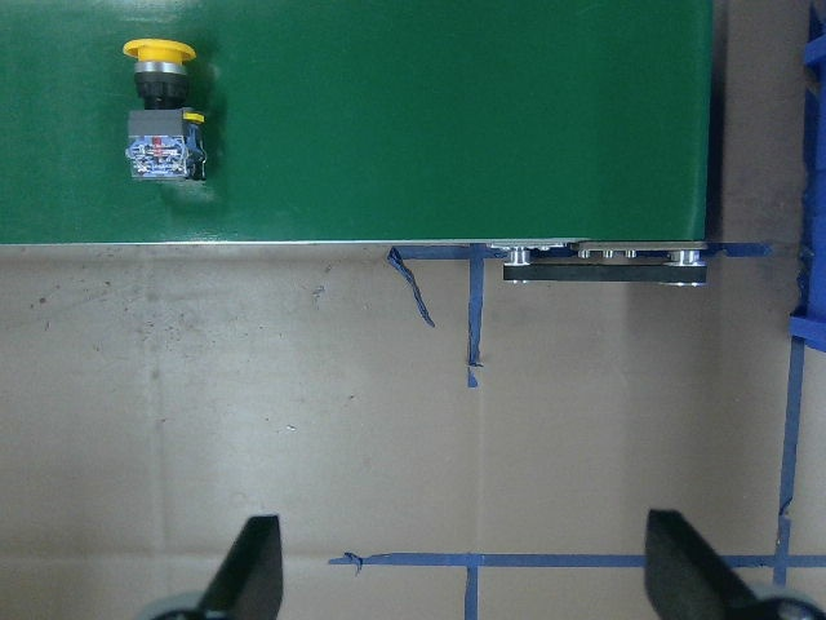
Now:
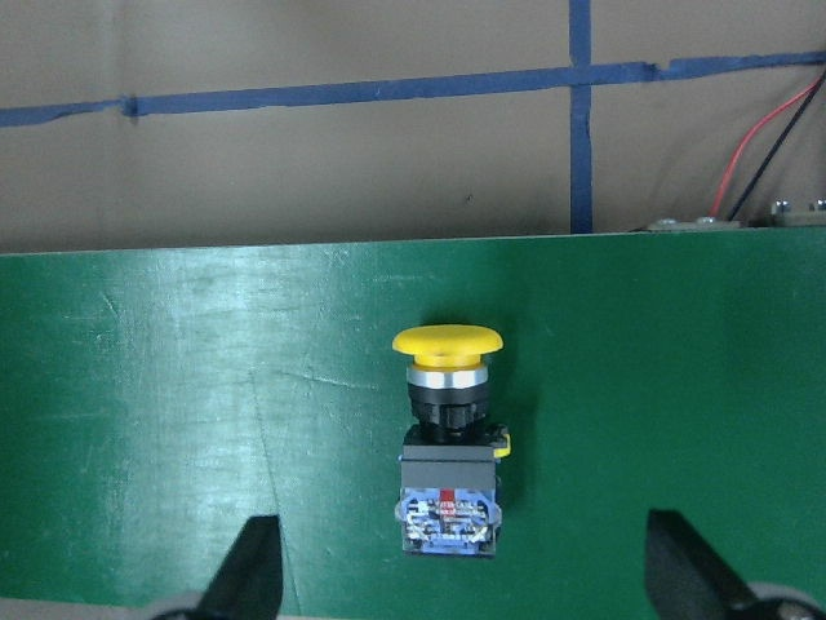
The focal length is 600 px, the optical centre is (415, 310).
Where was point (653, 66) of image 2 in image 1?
out of view
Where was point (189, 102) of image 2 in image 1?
out of view
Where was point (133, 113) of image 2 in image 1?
out of view
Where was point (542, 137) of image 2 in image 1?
out of view
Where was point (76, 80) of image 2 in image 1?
out of view
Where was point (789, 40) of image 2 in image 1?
out of view
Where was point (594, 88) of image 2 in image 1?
out of view
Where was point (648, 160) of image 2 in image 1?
out of view
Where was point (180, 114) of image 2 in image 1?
out of view
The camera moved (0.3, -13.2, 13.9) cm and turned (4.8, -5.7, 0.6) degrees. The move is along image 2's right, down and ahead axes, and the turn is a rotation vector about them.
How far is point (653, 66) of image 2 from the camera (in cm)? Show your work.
In image 1: out of view, so can't triangulate
Depth ~ 28.9 cm
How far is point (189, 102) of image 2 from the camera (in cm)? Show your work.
In image 1: out of view, so can't triangulate
Depth ~ 32.0 cm
